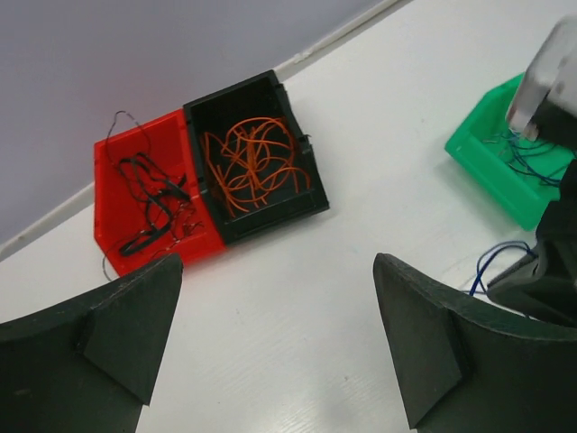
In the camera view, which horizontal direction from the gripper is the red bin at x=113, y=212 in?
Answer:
left
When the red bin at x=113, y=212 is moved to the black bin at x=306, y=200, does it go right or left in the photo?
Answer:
right
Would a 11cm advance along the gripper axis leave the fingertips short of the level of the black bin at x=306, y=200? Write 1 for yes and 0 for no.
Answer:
1
